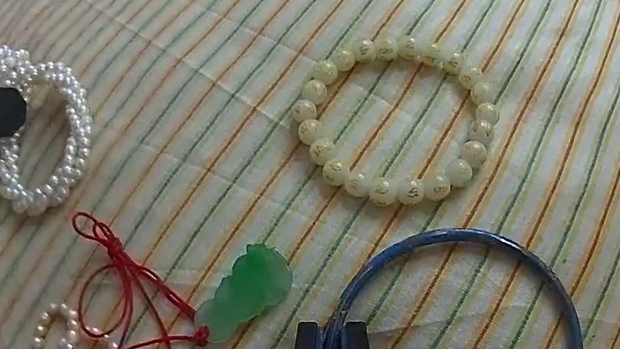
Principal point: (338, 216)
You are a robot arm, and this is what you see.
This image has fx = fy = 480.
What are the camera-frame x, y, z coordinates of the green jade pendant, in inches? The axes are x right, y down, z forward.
(-0.9, 0.8, 5.1)
